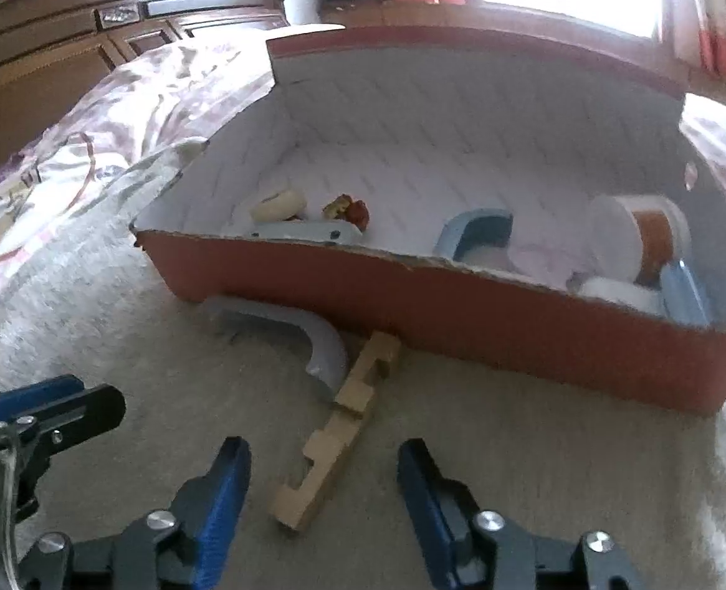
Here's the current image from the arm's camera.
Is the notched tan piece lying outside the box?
Yes, it is.
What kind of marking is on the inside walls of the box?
Faint, repeated slanted marks.
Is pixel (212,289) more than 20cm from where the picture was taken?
nope
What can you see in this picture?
An open cardboard box with a spool and various small objects inside, a notched tan piece and a curved grey piece in front of it, black and blue gripper fingers, patterned fabric and wooden furniture behind.
